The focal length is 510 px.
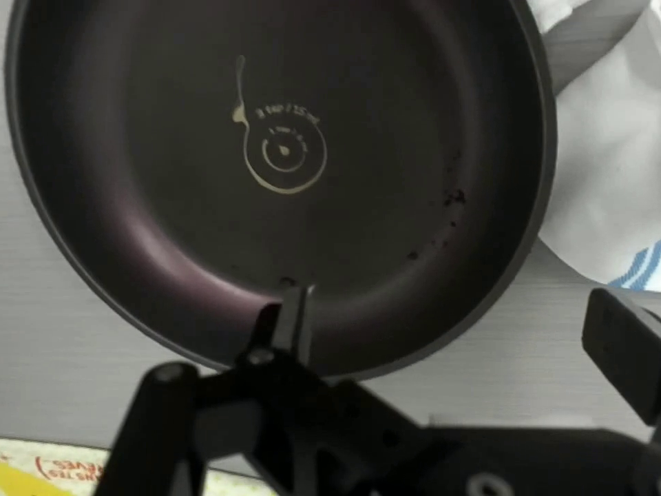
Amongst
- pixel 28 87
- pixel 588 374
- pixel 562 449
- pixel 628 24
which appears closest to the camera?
pixel 562 449

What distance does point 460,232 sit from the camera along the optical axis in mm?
338

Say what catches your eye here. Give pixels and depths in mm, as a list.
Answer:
- cloth [625, 158]: 304 mm

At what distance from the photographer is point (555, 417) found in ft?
1.320

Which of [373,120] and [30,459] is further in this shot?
[30,459]

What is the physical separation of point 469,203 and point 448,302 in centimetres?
6.7

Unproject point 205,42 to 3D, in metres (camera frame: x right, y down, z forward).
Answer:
(-0.078, -0.130, 0.322)

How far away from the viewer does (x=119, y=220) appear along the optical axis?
37.0 cm

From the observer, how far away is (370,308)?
14.32 inches

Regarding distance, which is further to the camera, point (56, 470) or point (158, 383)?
point (56, 470)

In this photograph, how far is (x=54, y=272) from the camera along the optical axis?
0.428 meters

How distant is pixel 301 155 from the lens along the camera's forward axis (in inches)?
13.46

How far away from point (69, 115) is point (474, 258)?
0.940ft

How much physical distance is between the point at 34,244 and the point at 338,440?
0.412m

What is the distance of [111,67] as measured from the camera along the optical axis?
0.338 metres

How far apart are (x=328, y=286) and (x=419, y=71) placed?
16.3 cm

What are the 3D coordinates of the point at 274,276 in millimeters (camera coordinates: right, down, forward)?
(-42, 22, 383)

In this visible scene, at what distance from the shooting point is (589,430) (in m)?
0.095
